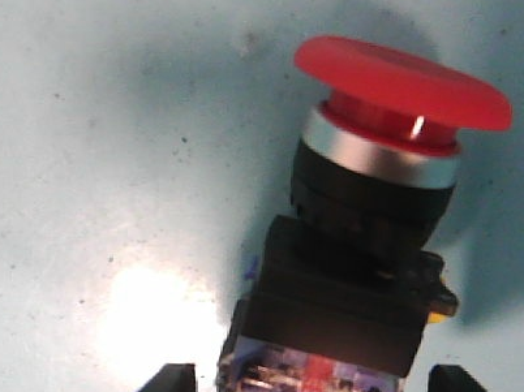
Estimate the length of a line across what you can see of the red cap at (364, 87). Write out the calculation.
Physical size ≈ 3.4 cm
Endpoints: (296, 64), (491, 130)
Size in the image = √((491 − 296)² + (130 − 64)²) = 206 px
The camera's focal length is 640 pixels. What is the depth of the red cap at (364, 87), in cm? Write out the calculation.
Depth = focal length × physical size ÷ size in the image = 640 × 3.4 ÷ 206 = 10.6 cm
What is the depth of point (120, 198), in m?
0.146
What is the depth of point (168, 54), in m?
0.136
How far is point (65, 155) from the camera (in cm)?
14.3
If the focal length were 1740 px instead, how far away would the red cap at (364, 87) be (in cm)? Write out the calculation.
Depth = focal length × physical size ÷ size in the image = 1740 × 3.4 ÷ 206 = 28.7 cm
